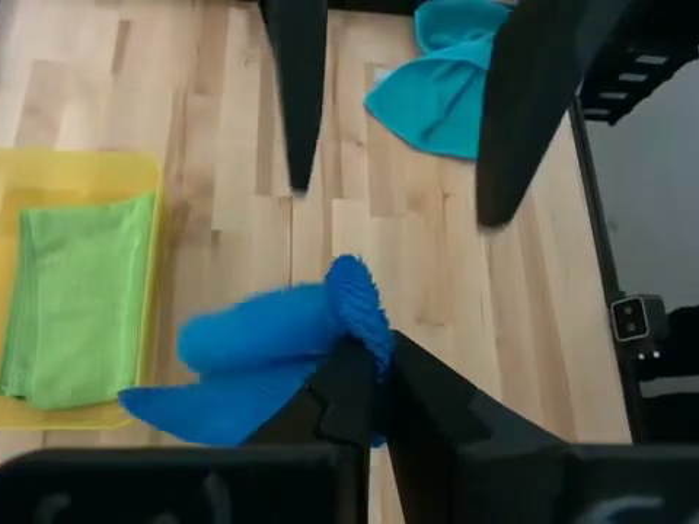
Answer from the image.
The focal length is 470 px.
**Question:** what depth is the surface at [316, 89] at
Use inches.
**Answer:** Approx. 3.9 inches

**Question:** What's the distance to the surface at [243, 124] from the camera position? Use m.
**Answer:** Approx. 0.550 meters

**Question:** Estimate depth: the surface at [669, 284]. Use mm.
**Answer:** Approx. 1563 millimeters

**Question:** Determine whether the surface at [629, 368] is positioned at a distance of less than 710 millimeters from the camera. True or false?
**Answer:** True

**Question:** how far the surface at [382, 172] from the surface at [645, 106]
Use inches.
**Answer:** Approx. 67.2 inches

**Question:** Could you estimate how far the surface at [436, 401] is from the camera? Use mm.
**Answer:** Approx. 70 millimeters

